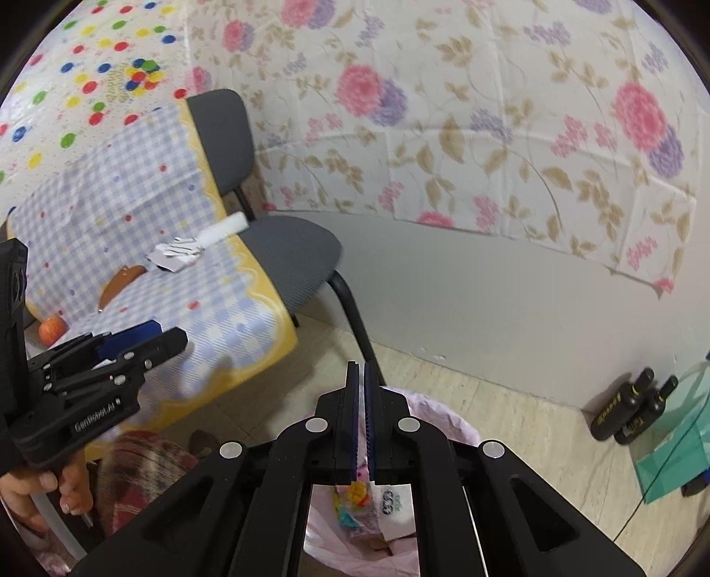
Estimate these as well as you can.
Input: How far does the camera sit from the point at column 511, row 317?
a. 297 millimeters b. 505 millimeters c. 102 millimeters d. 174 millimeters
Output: b. 505 millimeters
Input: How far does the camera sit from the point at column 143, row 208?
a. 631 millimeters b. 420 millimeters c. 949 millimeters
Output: b. 420 millimeters
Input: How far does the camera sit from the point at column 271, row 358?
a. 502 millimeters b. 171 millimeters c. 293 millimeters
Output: c. 293 millimeters
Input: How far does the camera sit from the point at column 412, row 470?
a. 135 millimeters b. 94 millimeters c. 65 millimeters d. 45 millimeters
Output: c. 65 millimeters
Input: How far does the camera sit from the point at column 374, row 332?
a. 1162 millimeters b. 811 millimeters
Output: b. 811 millimeters
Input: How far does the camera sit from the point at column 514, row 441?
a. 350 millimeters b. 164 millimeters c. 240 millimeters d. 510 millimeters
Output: d. 510 millimeters
